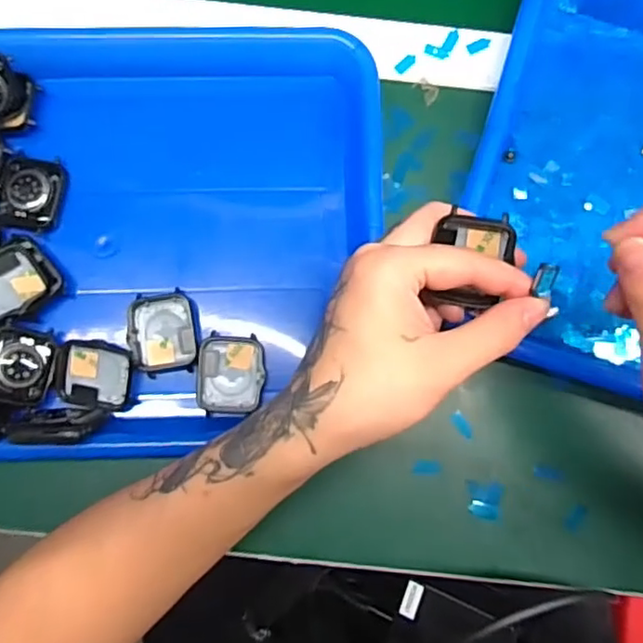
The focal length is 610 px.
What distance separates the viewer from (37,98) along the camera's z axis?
1.224 feet

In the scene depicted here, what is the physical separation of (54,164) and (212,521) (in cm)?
23.5

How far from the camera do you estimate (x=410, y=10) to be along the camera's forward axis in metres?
0.504

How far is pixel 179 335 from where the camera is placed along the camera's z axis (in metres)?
0.358

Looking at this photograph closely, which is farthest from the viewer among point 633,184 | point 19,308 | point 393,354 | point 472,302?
point 633,184

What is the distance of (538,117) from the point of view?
0.380m

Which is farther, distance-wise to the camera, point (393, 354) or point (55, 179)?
point (55, 179)

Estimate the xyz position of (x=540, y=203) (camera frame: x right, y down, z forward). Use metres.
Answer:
(0.135, -0.073, 0.378)

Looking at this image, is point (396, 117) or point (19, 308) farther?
point (396, 117)

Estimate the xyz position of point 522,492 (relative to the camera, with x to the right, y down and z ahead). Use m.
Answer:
(0.117, 0.100, 0.357)

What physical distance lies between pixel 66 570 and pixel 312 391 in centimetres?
14.6

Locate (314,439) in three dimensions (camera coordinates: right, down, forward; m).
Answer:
(-0.003, 0.050, 0.261)

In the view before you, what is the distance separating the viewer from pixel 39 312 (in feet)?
1.163

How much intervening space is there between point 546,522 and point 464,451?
0.061 metres

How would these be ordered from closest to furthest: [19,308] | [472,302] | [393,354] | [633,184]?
[393,354] → [472,302] → [19,308] → [633,184]

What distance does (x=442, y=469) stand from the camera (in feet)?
1.189

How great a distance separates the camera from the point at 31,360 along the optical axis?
0.345 metres

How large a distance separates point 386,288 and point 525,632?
11.63 inches

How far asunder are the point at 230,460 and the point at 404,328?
0.097 meters

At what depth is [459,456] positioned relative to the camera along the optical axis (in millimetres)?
364

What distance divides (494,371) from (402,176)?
0.445 feet

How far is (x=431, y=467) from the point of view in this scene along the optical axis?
0.362m

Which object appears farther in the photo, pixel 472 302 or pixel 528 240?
pixel 528 240
